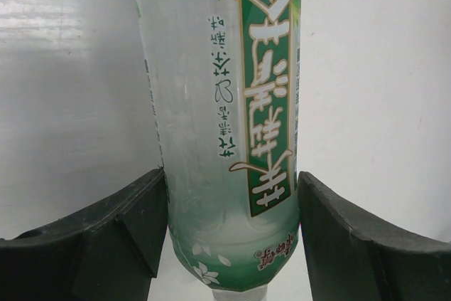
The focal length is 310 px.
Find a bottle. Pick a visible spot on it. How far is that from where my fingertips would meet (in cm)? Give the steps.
Where the fingertips would meet: pixel (233, 176), depth ≈ 14.9 cm
Bottle: pixel (219, 13), depth ≈ 8.8 cm
Ahead = object depth - fingertip depth = 8.8 - 14.9 = -6.1 cm
Right of the fingertips ≈ -0.2 cm
Down from the fingertips ≈ -5.3 cm
Total distance = √(ahead² + right² + down²) = √((-6.1)² + (-0.2)² + (-5.3)²) = 8.1 cm
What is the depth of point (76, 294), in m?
0.066
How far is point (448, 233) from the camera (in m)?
0.481
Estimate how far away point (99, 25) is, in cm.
15.5
